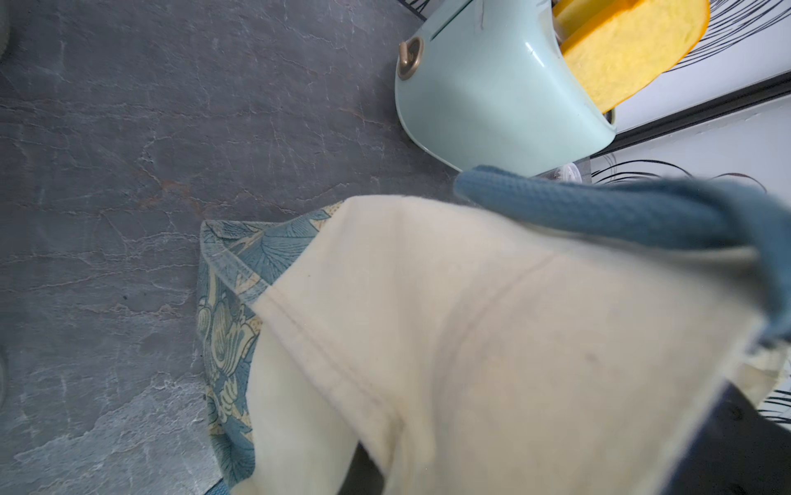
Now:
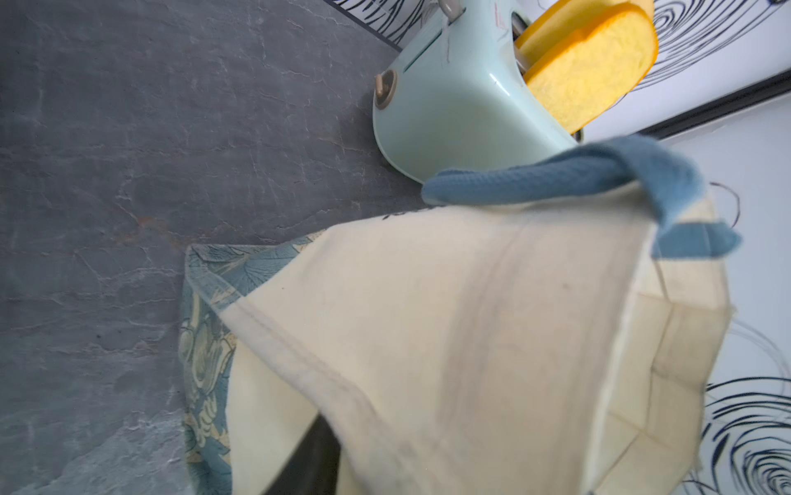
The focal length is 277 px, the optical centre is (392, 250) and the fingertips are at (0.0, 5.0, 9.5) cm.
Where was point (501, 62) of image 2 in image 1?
[539, 29]
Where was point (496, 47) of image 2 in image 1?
[534, 13]
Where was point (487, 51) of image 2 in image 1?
[525, 17]
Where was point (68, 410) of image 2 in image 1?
[98, 366]
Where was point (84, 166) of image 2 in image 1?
[107, 125]
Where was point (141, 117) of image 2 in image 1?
[162, 76]
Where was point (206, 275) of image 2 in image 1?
[223, 253]
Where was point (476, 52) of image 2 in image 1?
[513, 17]
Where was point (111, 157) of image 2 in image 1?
[134, 117]
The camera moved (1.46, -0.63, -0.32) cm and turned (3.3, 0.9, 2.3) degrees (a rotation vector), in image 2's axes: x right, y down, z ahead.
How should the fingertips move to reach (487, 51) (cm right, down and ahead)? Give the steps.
Match in image 1: (525, 17)
Lens distortion: small, but non-square pixels can throw off triangulation
Estimated depth ≈ 22.5 cm
Right of the camera ≈ 7.7 cm
Down from the camera ≈ -15.2 cm
Offset = (right, down, depth) − fingertips = (7.7, -15.2, 22.5) − (0.0, 5.0, 9.5) = (7.7, -20.2, 13.0) cm
Would closing now pinch that exact spot? no
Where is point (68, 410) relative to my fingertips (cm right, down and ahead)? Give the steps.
Match in image 1: (98, 366)
Lens distortion: small
Without the rotation = (98, 366) rotated by (-3.3, -0.9, -2.3) degrees = (86, 400)
Parallax in x = 86 − 68 = 18 px
Pixels from centre = 86 − 392 = -306 px
Depth = (focal length × move right − pixels from centre × move ahead) ÷ parallax = (277 × 1.46 − (-306) × (-0.32)) ÷ 18 = (404.42 − 97.92) ÷ 18 = 306.5 ÷ 18 = 17.0 cm
Right of the camera ≈ -20.0 cm
Down from the camera ≈ 9.2 cm
Offset = (right, down, depth) − fingertips = (-20.0, 9.2, 17.0) − (0.0, 5.0, 9.5) = (-20.0, 4.2, 7.5) cm
Would closing now pinch that exact spot? no
